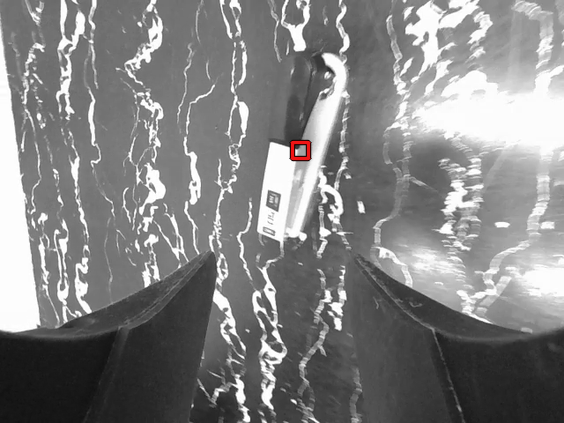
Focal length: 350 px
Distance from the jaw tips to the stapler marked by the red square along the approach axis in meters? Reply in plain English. Measured along the approach axis, the fingertips are short of the stapler marked by the red square by 0.120 meters.
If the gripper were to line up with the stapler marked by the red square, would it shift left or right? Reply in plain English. For alignment with the stapler marked by the red square, the direction of travel is right.
